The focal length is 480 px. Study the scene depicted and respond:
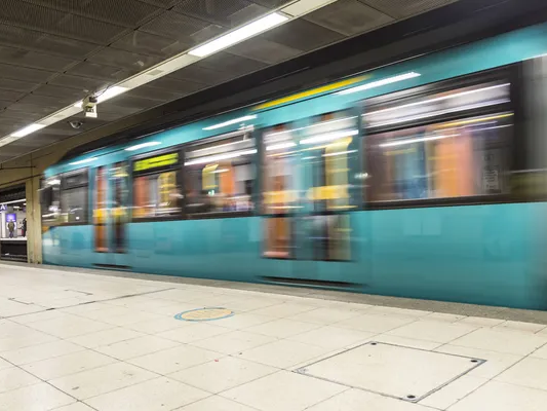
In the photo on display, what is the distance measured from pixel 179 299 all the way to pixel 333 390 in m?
3.79

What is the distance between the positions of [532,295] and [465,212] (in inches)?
36.5

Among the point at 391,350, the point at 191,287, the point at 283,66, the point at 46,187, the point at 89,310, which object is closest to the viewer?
the point at 391,350

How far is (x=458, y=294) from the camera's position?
15.5ft

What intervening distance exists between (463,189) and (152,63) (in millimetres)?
4941

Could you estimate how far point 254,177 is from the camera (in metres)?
6.83

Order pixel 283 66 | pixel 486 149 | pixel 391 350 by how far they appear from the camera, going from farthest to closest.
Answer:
pixel 283 66, pixel 486 149, pixel 391 350

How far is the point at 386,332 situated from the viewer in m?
4.25

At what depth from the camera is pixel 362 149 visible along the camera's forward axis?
550 cm

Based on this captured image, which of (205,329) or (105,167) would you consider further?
(105,167)

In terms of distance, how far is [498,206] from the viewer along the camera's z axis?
443cm

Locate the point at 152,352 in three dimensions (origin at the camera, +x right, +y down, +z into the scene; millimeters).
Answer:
(-1002, 1218, 3955)

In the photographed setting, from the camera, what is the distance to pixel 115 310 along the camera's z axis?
19.1ft

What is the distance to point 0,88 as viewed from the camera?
8.29 metres

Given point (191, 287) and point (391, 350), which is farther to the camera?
point (191, 287)

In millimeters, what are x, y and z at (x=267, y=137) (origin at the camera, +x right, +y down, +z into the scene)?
(-86, -951, 6679)

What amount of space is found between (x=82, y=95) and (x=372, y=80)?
5.85m

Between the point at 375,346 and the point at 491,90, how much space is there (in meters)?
2.59

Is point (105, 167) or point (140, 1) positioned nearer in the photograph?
point (140, 1)

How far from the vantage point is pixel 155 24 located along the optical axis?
5.81 meters

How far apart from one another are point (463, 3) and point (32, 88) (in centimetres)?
708

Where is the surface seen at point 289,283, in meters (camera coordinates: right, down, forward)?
(0.22, 1.06, 6.55)

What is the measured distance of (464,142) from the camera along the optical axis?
15.3ft
